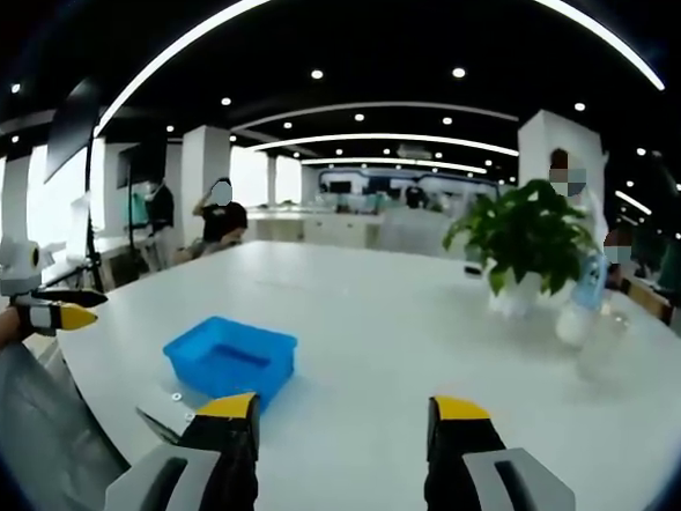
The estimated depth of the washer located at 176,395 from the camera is 23.6 cm.
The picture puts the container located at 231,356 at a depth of 33.8 cm.
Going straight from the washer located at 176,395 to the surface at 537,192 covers 74.5 cm.
